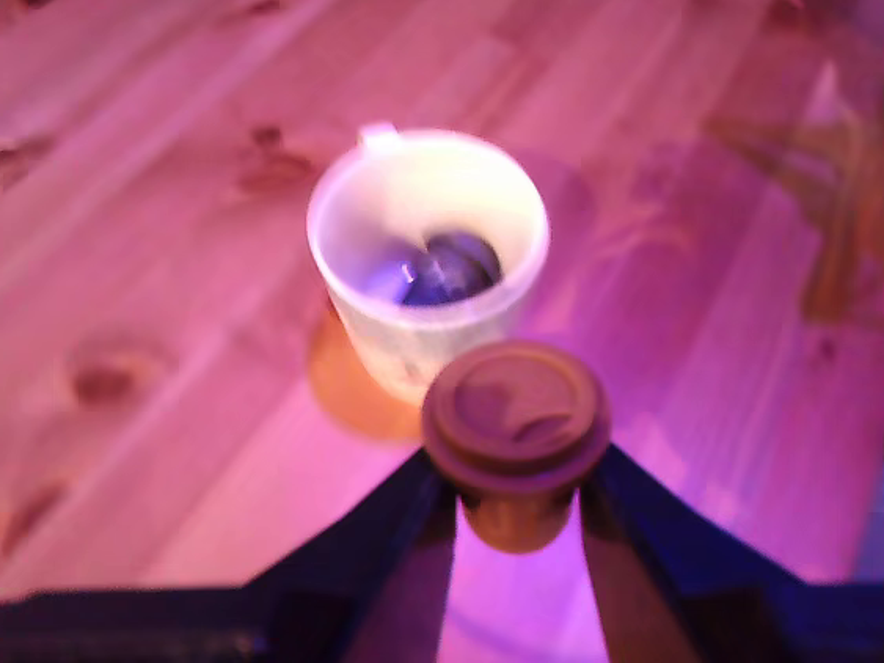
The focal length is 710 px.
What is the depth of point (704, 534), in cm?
8.7
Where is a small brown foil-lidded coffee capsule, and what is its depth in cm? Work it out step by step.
Position in the image: (515, 435)
Edge pixels: (427, 394), (581, 478)
Span in pixels = √((581 − 427)² + (478 − 394)²) = 175 px
Physical span ≈ 2.5 cm
Depth = focal length × physical span ÷ span in pixels = 710 × 2.5 ÷ 175 = 10.1 cm
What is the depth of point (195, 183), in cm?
34.8
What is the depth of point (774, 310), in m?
0.32
